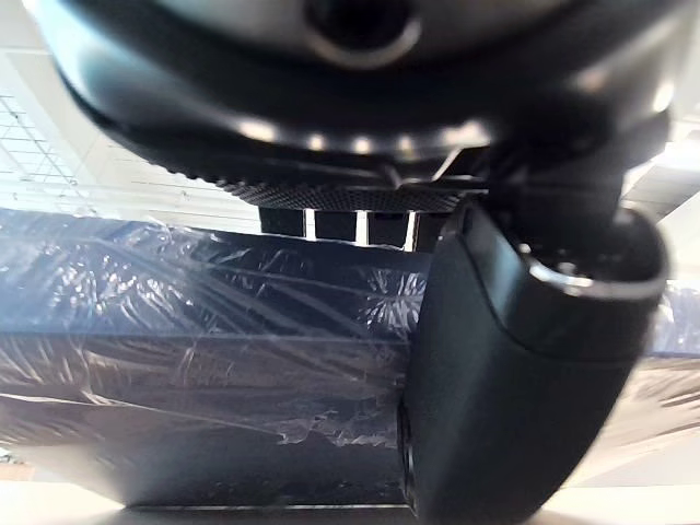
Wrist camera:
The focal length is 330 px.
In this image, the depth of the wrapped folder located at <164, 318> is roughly 7.8 cm.
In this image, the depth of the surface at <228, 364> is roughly 8.5 cm.
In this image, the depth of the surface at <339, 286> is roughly 8.8 cm.
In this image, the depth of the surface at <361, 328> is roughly 8.3 cm.
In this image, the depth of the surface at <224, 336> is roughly 7.8 cm.
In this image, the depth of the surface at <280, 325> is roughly 8.1 cm.
